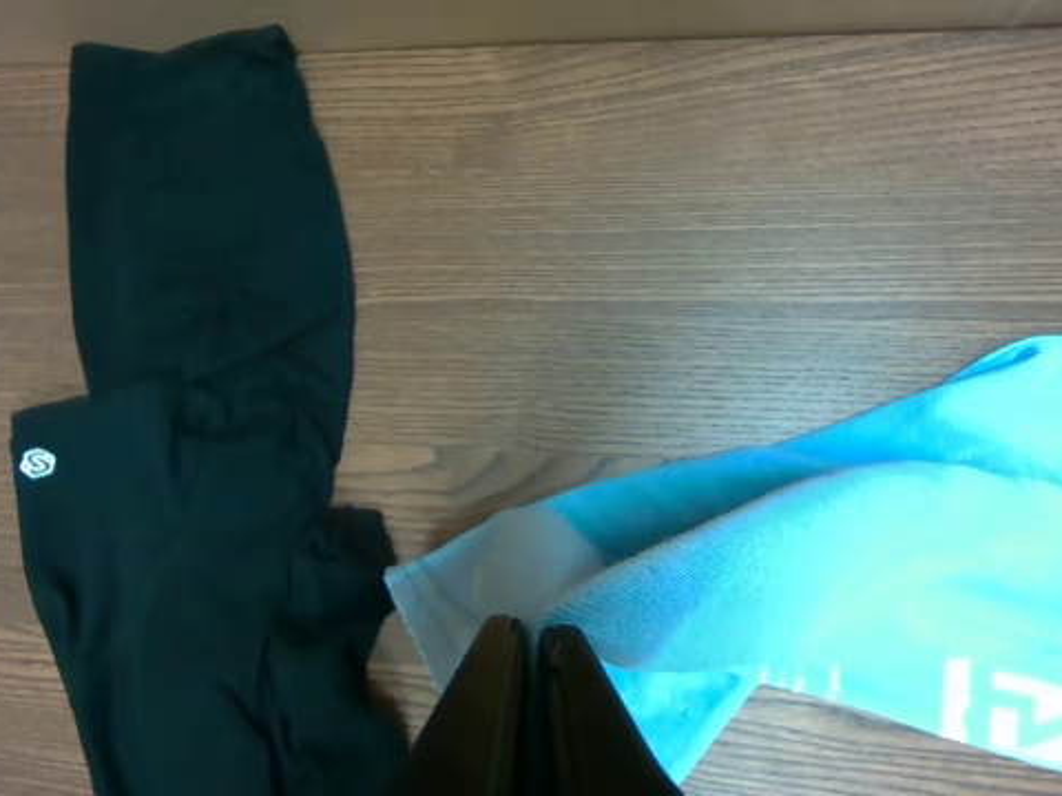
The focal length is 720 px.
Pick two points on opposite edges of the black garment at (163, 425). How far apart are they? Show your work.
Real size ≈ 21.0 cm
Opposite edges: (11, 442), (345, 405)
Apparent size = √((345 − 11)² + (442 − 405)²) = 336 px
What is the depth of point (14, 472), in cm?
43.4
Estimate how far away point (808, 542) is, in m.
0.34
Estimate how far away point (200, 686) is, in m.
0.38
